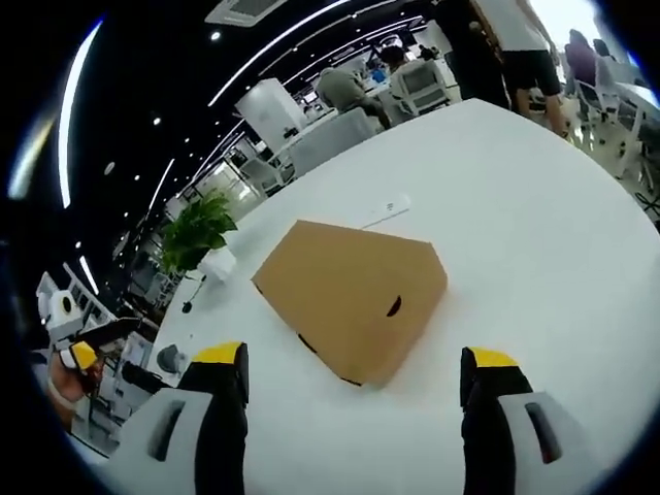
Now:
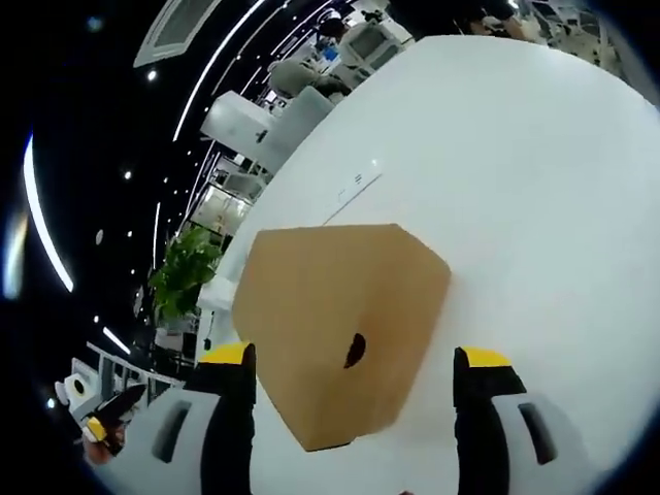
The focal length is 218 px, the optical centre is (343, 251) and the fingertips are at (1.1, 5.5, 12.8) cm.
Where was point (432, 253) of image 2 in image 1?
[442, 268]
